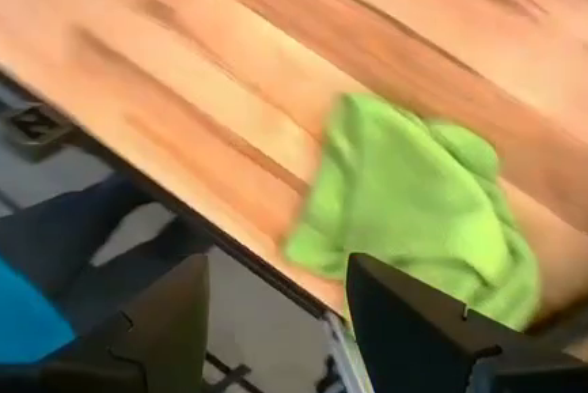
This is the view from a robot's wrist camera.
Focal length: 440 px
Query: Does the green towel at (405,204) lie on the left-hand or right-hand side of the gripper?
Result: right
Query: From where this photo was taken, how far away is the green towel, in centimeters?
Result: 28.0
